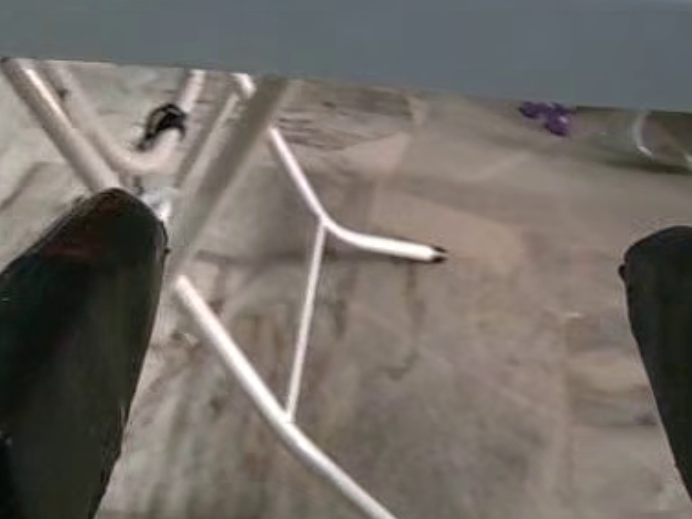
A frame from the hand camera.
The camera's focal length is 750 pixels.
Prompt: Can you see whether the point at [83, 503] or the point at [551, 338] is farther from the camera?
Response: The point at [551, 338] is deeper.

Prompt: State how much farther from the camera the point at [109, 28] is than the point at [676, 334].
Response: By about 15.1 centimeters.

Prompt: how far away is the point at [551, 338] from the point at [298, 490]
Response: 42.5 centimeters or so.

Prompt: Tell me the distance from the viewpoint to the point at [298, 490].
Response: Close to 91.9 centimeters.

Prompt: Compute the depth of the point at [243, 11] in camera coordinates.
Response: Roughly 23.4 centimeters from the viewpoint.

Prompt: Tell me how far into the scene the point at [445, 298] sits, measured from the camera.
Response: It's about 112.8 centimeters away.

